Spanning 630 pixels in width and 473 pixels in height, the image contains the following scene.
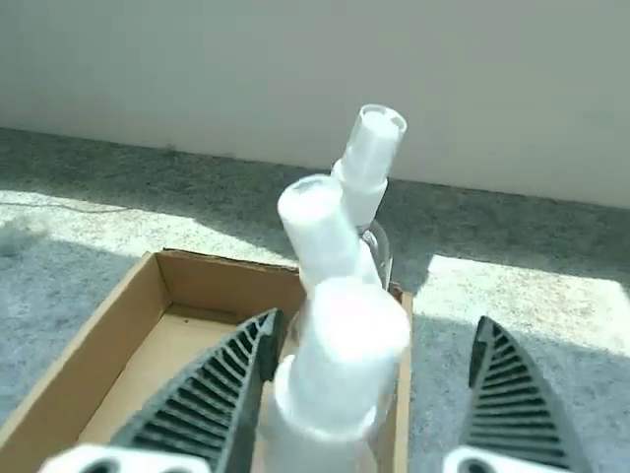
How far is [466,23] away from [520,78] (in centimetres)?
6.1

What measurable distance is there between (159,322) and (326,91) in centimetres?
23.6

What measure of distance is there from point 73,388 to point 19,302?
0.112 m

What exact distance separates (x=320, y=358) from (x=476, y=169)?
1.122 ft

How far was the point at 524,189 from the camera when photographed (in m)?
0.401

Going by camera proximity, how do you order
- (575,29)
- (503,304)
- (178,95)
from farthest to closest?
(178,95), (575,29), (503,304)

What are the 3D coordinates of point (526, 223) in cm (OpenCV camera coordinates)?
(16.4, -1.2, 36.7)

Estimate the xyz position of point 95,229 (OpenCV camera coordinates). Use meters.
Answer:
(-0.177, -0.006, 0.342)

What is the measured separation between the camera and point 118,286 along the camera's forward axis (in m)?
0.233

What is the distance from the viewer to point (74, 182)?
394 millimetres

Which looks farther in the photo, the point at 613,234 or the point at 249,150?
the point at 249,150

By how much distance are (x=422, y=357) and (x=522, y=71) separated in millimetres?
235

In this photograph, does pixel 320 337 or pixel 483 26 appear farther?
pixel 483 26

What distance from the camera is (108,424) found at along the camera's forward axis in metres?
0.215

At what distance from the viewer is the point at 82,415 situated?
0.212 meters

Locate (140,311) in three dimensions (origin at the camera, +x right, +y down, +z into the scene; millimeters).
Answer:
(-104, 42, 249)

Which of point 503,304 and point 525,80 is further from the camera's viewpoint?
point 525,80

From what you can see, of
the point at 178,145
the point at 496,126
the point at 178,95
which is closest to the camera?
the point at 496,126

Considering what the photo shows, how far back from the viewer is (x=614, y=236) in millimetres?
357

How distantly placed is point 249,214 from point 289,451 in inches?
10.71

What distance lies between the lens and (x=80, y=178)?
399 mm

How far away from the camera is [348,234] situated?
129mm

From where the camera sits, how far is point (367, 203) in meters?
0.171
